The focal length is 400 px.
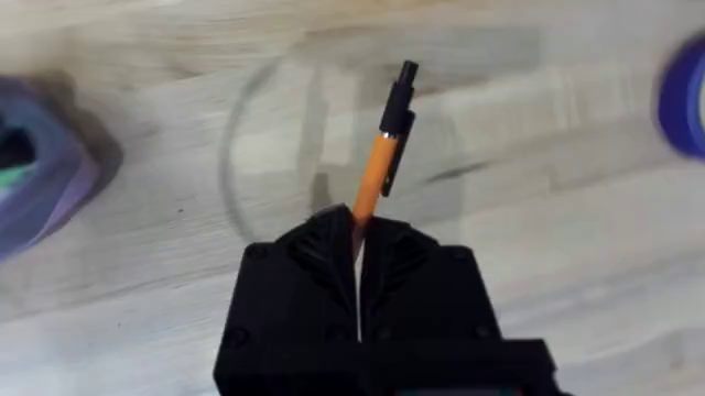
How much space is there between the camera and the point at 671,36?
11.46 inches

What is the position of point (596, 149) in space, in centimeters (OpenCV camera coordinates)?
(17.9, -3.3, 30.2)

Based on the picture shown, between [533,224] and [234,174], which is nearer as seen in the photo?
[234,174]

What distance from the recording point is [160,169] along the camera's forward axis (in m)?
0.275

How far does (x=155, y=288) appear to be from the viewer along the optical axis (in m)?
0.289

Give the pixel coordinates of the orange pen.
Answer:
(379, 154)

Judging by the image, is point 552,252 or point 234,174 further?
point 552,252

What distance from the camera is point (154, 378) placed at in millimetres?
300

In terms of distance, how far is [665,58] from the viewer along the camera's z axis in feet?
0.962

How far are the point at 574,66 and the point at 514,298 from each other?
180 mm

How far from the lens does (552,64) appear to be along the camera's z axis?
0.287m

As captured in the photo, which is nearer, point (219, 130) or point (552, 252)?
point (219, 130)

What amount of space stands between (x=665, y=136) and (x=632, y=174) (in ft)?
0.115

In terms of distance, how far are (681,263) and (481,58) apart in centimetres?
23.7

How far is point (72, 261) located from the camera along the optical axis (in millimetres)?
280

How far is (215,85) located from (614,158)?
29.5cm

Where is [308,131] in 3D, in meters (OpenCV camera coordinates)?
(-0.034, -0.042, 0.280)

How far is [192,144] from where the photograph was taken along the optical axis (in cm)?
27.4
